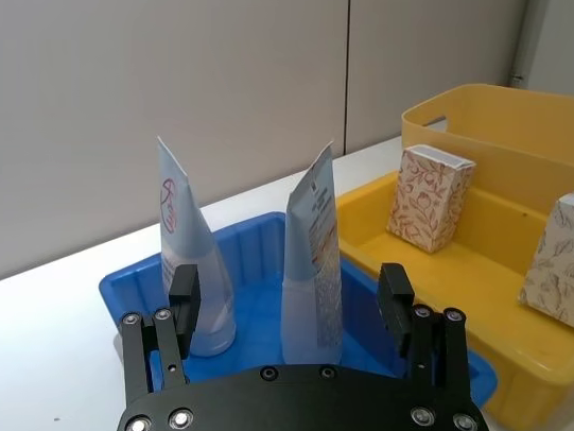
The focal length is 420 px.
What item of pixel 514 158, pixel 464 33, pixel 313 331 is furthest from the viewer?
pixel 464 33

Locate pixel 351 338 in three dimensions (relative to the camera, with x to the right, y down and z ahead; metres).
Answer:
(0.053, 0.100, 0.341)

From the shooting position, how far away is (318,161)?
24.3 cm

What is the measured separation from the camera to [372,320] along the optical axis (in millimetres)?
313

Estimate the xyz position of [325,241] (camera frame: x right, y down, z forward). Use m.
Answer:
(0.023, 0.016, 0.257)

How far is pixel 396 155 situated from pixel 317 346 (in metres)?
0.450

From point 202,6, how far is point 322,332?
344 millimetres

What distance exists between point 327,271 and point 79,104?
0.292 meters

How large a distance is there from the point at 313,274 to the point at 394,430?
14.6cm

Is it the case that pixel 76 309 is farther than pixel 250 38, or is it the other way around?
pixel 250 38

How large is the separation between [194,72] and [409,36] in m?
0.360

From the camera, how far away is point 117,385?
0.316 m

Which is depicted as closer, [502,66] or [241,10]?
[241,10]

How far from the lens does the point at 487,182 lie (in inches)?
16.05

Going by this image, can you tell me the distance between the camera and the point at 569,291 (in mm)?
334

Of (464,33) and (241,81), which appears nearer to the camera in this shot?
(241,81)

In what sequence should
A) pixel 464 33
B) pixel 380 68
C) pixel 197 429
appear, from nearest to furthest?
1. pixel 197 429
2. pixel 380 68
3. pixel 464 33

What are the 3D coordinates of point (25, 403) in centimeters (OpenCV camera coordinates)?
(-19.4, 14.0, 29.8)

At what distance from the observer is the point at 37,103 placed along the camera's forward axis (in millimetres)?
367

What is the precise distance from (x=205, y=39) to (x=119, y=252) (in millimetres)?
249

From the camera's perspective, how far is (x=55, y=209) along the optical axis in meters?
0.422

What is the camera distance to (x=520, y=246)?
1.294 ft

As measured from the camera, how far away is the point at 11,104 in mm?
354
